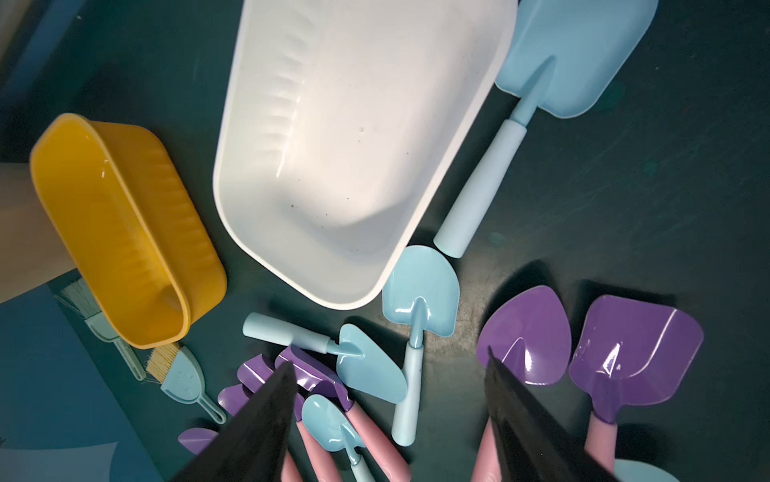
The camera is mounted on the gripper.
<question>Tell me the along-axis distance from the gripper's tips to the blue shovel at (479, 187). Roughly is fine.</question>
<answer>Approximately 0.13 meters.</answer>
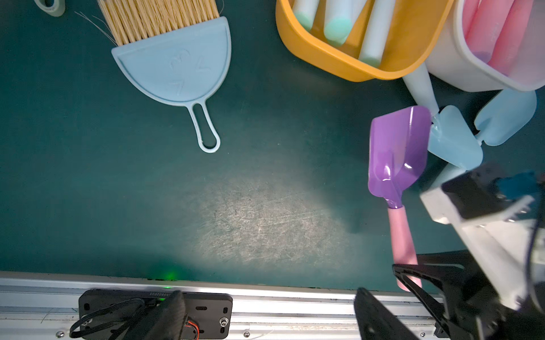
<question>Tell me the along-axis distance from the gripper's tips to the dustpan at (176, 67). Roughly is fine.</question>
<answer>Approximately 0.17 meters.</answer>
